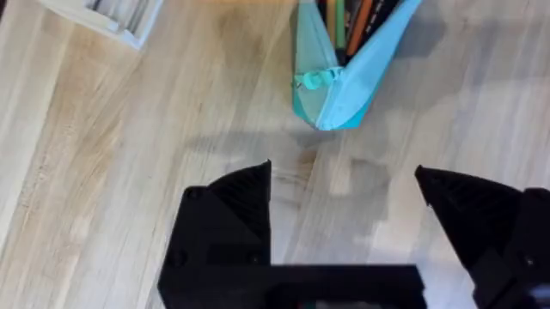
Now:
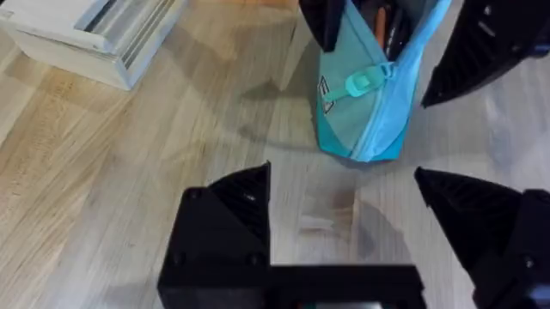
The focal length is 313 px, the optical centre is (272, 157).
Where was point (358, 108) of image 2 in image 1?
[316, 95]
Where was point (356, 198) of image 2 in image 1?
[319, 153]
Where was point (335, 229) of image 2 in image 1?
[296, 179]
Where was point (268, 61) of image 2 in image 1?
[260, 19]
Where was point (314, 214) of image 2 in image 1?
[281, 165]
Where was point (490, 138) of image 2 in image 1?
[455, 108]
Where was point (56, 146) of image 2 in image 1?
[90, 98]
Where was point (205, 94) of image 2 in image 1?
[202, 54]
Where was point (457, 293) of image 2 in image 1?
[379, 231]
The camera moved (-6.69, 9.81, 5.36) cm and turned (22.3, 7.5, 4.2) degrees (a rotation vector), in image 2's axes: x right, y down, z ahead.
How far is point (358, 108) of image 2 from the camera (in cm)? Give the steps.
Match in image 1: (316, 95)
Lens distortion: small
Without the rotation = (316, 95) rotated by (-22.3, -7.5, -4.2) degrees = (274, 217)
Disparity in y = 217 - 108 = 109 px
Pixels from centre = 217 - 157 = 60 px
Depth = (focal length * move down - pixels from centre * move ahead) / disparity = (313 * 9.81 - 60 * 5.36) / 109 = (3070.53 - 321.6) / 109 = 2748.93 / 109 = 25.2 cm
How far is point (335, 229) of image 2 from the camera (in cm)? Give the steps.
Match in image 1: (296, 179)
Lens distortion: small
Without the rotation = (296, 179) rotated by (-22.3, -7.5, -4.2) degrees = (261, 311)
Disparity in y = 311 - 229 = 82 px
Pixels from centre = 311 - 157 = 154 px
Depth = (focal length * move down - pixels from centre * move ahead) / disparity = (313 * 9.81 - 154 * 5.36) / 82 = (3070.53 - 825.44) / 82 = 2245.09 / 82 = 27.4 cm
